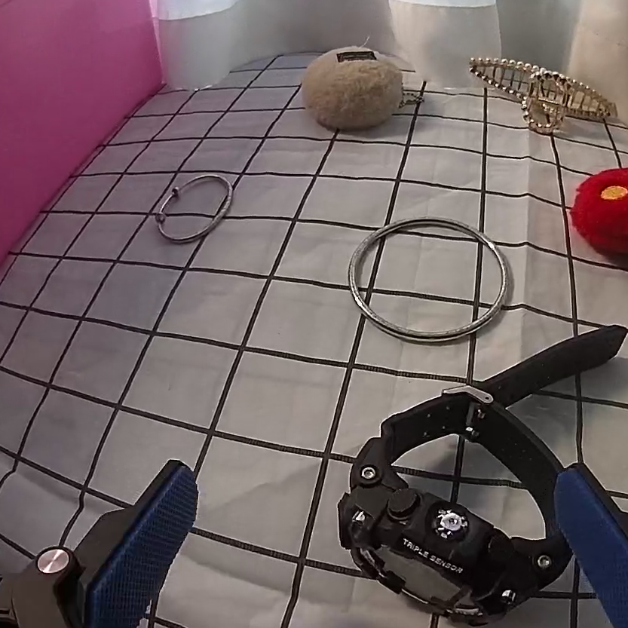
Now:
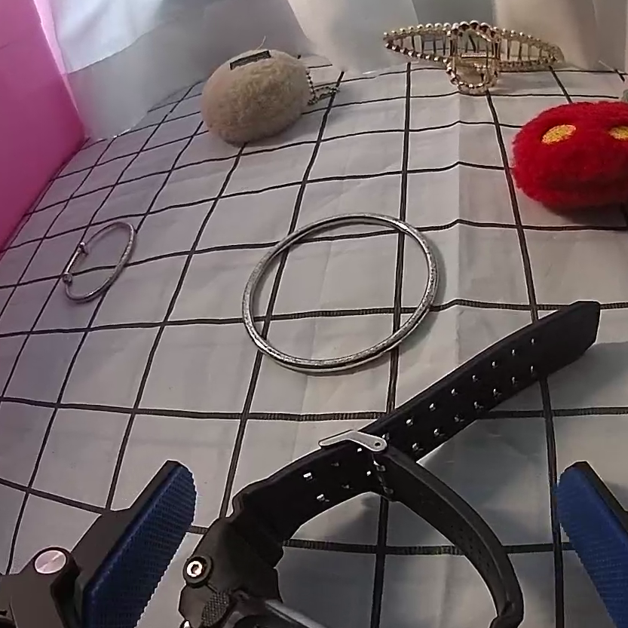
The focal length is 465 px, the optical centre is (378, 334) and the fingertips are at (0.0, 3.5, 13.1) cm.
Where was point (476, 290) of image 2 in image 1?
[535, 300]
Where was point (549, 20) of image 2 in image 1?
[614, 82]
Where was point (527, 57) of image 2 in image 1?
[587, 107]
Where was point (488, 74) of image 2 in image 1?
[555, 118]
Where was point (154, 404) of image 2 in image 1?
[262, 344]
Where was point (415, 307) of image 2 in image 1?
[491, 305]
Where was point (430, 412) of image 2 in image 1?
[512, 384]
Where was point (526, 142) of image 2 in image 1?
[589, 194]
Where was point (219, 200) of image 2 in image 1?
[317, 177]
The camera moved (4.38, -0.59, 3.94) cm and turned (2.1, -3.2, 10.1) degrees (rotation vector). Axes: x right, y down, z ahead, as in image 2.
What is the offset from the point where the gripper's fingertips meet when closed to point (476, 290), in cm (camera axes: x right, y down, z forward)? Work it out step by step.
In image 1: (535, 300)
Lens distortion: too large to triangulate
Depth by eye ≈ 15.2 cm
Right of the camera = (x - centre x) · depth / focal length = (476 - 378) · 15.2 / 465 = 3.2 cm
Down from the camera = (y - centre y) · depth / focal length = (290 - 334) · 15.2 / 465 = -1.4 cm
From the fingertips = (right, down, depth) - fingertips = (3.2, -1.4, 15.2) - (0.0, 3.5, 13.1) = (3.2, -4.9, 2.1) cm
Between the fingers? no
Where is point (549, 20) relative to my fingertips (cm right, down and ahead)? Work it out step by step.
In image 1: (614, 82)
Lens distortion: too large to triangulate
Depth by eye ≈ 21.8 cm
Right of the camera ≈ 10.3 cm
Down from the camera ≈ -18.8 cm
From the fingertips = (right, down, depth) - fingertips = (10.3, -18.8, 21.8) - (0.0, 3.5, 13.1) = (10.3, -22.3, 8.7) cm
Between the fingers? no
